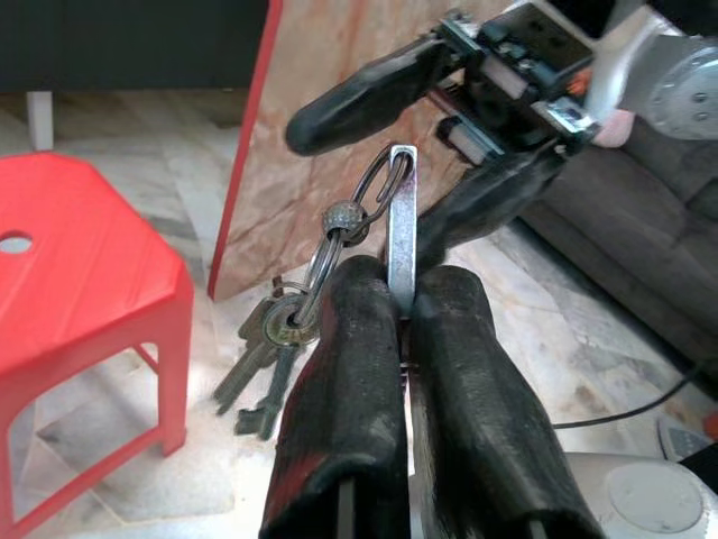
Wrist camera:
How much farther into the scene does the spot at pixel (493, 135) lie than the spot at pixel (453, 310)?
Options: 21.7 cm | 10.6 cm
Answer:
10.6 cm
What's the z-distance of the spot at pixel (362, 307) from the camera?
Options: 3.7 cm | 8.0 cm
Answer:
8.0 cm
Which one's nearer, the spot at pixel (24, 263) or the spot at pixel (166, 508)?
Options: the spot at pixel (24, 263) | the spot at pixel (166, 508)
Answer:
the spot at pixel (24, 263)
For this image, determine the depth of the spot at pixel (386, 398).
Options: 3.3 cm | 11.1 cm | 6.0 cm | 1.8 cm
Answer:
6.0 cm
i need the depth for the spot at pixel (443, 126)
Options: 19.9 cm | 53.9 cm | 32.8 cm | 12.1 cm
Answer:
19.9 cm
